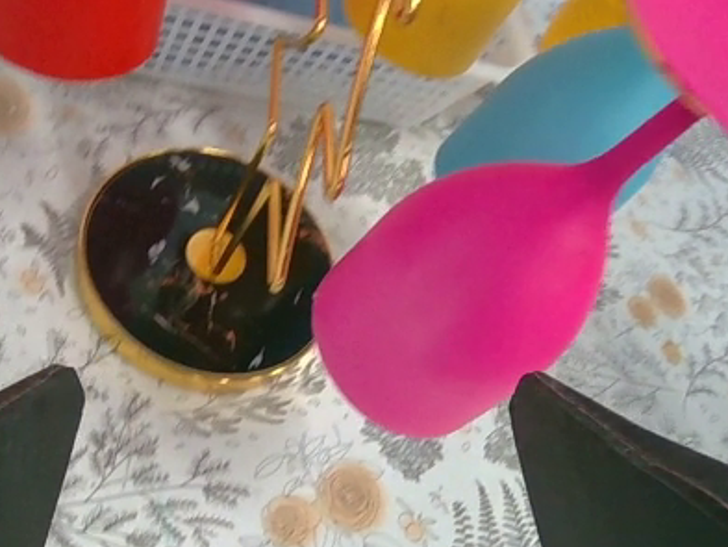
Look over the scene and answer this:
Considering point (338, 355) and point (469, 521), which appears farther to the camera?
point (469, 521)

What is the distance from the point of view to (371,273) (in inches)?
9.76

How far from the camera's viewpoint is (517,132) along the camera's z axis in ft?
1.013

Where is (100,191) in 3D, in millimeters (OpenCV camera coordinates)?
(-151, -47, 402)

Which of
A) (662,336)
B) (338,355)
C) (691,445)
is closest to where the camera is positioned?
(338,355)

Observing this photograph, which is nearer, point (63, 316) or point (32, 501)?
point (32, 501)

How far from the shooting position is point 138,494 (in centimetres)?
35.1

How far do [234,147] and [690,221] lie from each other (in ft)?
1.465

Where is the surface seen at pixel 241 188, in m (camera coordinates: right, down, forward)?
(-0.073, -0.050, 0.424)

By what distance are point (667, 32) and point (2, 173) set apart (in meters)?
0.365

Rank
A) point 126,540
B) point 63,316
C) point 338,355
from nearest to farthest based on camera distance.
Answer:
1. point 338,355
2. point 126,540
3. point 63,316

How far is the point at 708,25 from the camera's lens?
16.5 cm

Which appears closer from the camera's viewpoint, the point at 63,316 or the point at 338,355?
the point at 338,355

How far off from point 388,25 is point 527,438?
26.4 cm

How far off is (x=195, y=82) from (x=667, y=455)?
1.445 feet

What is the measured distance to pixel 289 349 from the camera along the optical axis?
1.339 ft

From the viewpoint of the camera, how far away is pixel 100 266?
377 mm

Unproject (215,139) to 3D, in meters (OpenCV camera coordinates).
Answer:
(-0.101, -0.090, 0.483)

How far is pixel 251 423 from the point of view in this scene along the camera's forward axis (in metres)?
0.397

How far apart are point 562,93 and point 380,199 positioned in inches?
9.35

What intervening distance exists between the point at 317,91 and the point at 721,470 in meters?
0.446

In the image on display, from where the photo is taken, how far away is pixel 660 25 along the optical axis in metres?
0.153

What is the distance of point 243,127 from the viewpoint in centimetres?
49.9
